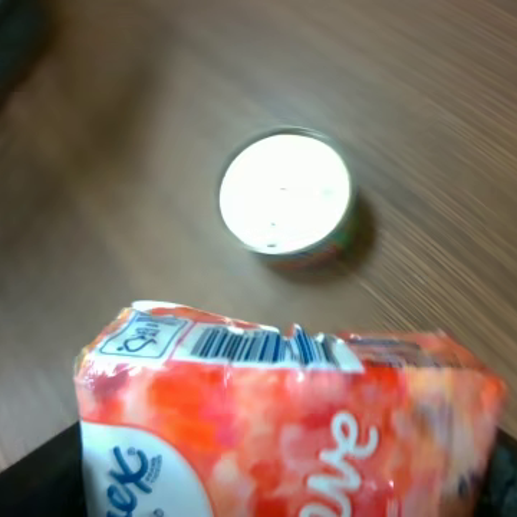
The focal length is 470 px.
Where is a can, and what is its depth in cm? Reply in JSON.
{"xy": [287, 193], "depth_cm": 25.3}
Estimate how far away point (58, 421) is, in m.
0.288
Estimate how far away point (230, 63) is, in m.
0.327
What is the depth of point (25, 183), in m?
0.348
